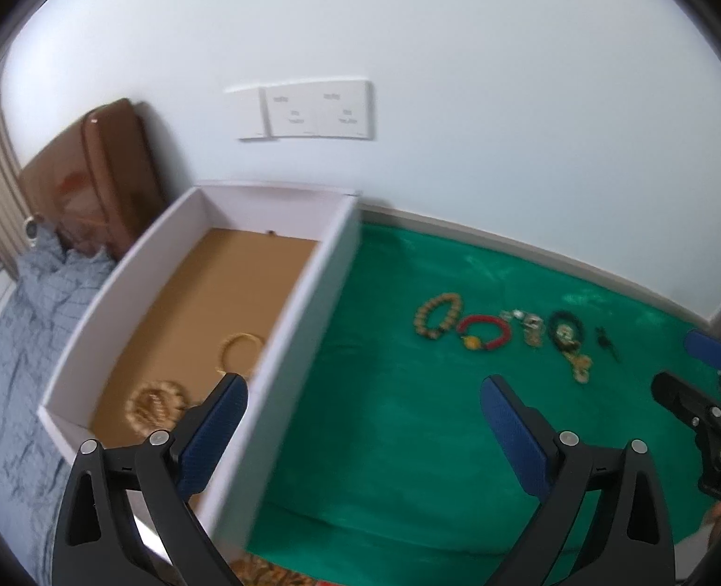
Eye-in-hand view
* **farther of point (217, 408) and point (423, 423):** point (423, 423)
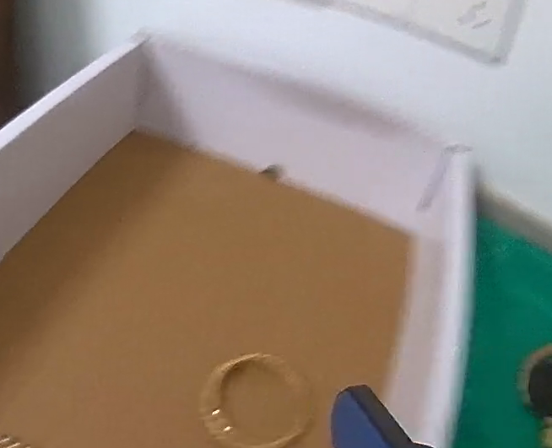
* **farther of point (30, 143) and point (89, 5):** point (89, 5)
